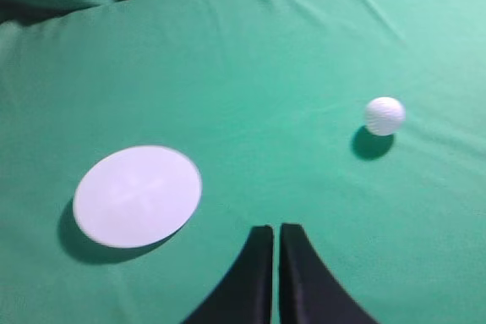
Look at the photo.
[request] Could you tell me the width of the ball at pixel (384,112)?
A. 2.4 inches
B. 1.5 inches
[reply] B
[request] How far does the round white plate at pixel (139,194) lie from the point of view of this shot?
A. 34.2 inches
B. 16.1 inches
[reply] B
